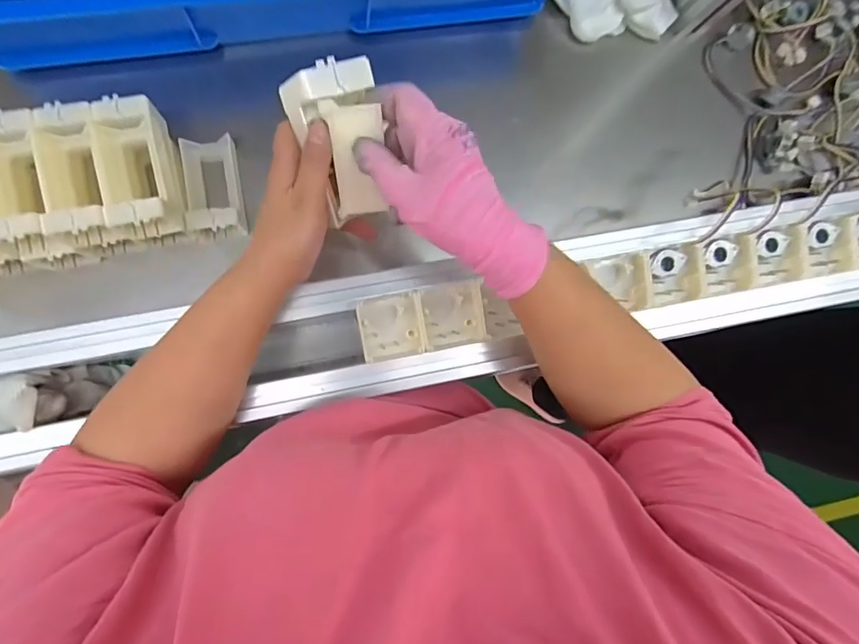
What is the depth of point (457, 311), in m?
0.392
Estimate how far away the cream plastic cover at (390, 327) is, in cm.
39.5
